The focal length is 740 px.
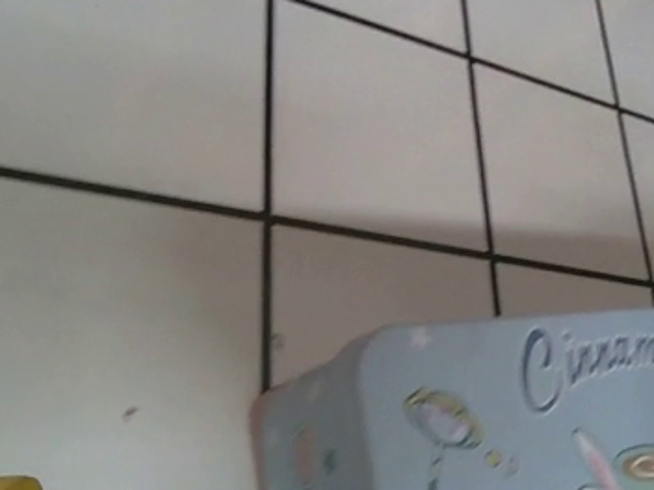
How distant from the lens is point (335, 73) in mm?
299

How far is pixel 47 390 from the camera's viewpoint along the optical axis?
0.212 metres

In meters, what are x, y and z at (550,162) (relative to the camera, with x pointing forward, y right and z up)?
(0.341, 0.107, 0.039)

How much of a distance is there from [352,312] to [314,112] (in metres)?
0.081

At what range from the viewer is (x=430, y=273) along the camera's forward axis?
11.24 inches

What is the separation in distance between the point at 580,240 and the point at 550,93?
7.9 cm

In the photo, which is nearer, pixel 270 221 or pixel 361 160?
pixel 270 221

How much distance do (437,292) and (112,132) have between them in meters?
0.131

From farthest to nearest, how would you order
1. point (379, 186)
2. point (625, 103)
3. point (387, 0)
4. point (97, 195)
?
point (625, 103)
point (387, 0)
point (379, 186)
point (97, 195)

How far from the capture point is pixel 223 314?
24.2cm

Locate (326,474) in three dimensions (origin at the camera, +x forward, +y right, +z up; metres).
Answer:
(0.184, 0.000, -0.057)

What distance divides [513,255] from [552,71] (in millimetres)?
114

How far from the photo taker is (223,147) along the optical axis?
0.264 meters

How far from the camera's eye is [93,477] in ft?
0.685

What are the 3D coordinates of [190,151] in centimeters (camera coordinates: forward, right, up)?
(25.8, -4.6, 3.2)

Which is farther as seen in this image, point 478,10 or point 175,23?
point 478,10

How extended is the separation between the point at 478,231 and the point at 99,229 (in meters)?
0.151

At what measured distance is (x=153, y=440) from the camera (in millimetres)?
219

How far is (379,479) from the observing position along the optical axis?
16.3cm

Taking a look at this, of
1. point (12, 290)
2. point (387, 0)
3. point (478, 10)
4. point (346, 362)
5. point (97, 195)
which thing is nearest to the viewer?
point (346, 362)

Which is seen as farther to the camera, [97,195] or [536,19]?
[536,19]

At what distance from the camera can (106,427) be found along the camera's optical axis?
8.45 inches

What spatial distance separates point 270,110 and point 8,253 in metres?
0.105
